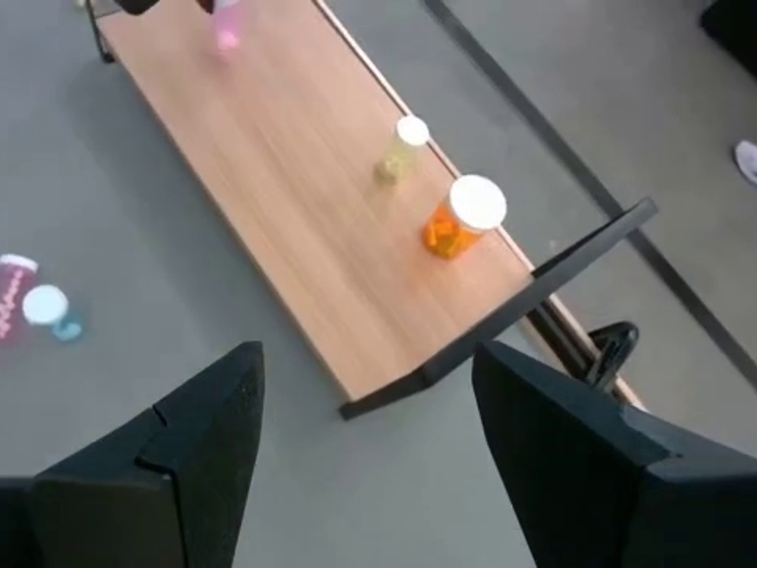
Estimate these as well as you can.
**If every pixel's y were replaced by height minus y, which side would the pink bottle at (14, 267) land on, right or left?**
left

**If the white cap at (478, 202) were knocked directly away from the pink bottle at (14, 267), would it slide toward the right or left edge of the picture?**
right

